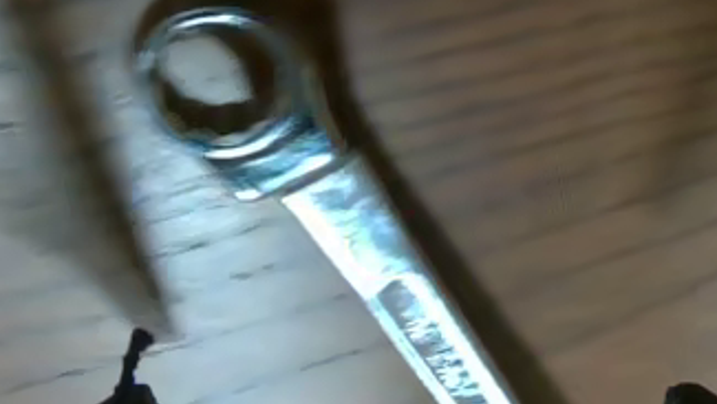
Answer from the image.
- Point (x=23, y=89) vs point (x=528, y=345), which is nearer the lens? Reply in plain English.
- In this photo, of point (x=23, y=89) and point (x=528, y=345), the one closer to the camera is point (x=23, y=89).
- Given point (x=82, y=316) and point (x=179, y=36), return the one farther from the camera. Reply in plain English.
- Comparing how far point (x=82, y=316) and point (x=179, y=36) are from the camera, the farther is point (x=82, y=316).
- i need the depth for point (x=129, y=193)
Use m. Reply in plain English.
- From the look of it, point (x=129, y=193) is 0.089 meters from the camera.
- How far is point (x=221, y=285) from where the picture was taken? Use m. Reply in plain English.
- Looking through the camera, point (x=221, y=285) is about 0.101 meters away.
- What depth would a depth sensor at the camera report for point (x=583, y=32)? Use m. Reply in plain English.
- Point (x=583, y=32) sits 0.083 meters from the camera.
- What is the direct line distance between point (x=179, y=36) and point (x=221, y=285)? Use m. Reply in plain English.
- Measured point to point, point (x=179, y=36) and point (x=221, y=285) are 0.039 meters apart.
